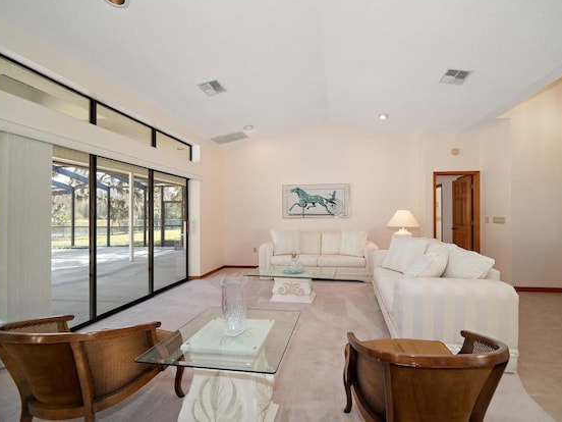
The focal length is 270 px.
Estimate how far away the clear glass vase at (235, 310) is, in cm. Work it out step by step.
Edge pixels: (234, 276), (234, 336)
Real size ≈ 36.7 cm
Size in pixels = 336 - 276 = 60 px
Distance from the camera = focal length × real size / size in pixels = 270 × 36.7 / 60 = 165.2 cm
